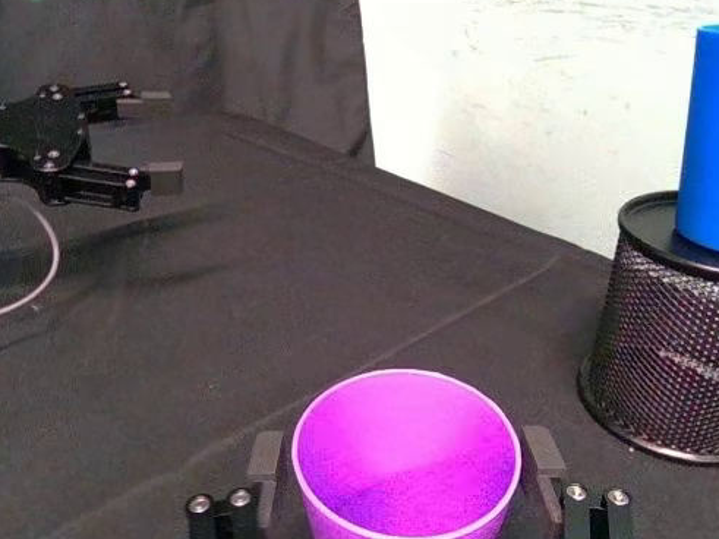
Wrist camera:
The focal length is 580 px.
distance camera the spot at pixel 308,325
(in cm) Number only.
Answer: 36
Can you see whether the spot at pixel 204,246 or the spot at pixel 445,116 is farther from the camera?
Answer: spot at pixel 445,116
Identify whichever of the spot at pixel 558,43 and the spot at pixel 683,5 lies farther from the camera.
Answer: spot at pixel 558,43
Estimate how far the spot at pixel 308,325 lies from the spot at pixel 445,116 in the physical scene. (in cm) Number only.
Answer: 64
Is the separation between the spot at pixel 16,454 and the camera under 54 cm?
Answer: Yep.
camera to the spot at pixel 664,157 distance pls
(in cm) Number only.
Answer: 64
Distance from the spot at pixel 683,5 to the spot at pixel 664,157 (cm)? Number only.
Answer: 16
